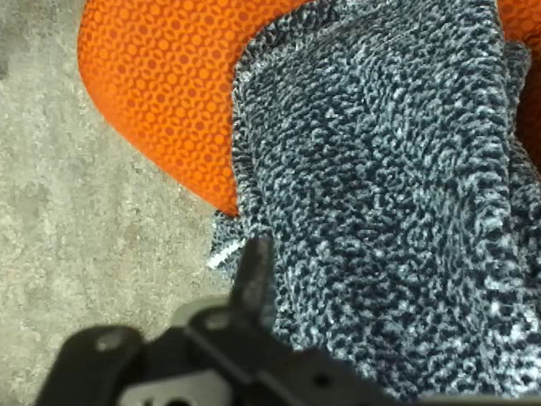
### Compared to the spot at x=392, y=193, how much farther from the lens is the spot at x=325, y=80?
8.0 cm

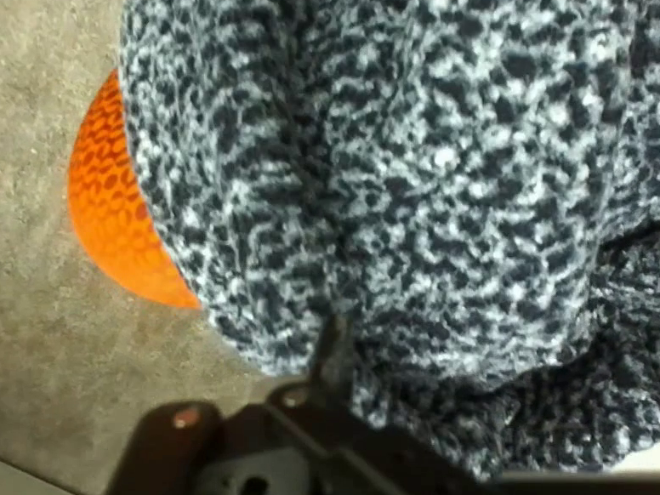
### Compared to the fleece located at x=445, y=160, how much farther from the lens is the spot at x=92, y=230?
20.3 cm

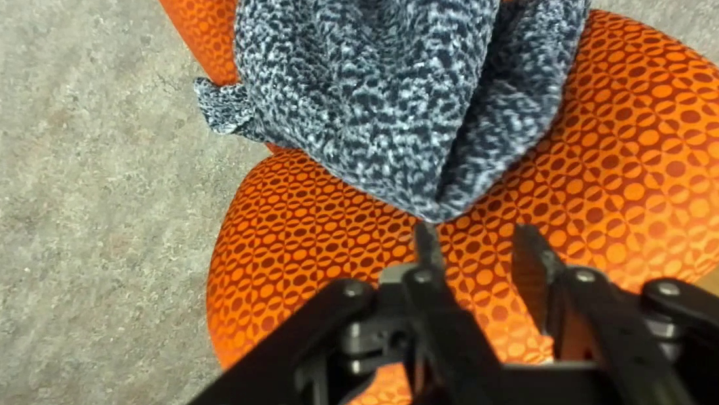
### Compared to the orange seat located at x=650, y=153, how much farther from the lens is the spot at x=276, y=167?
23.7 cm

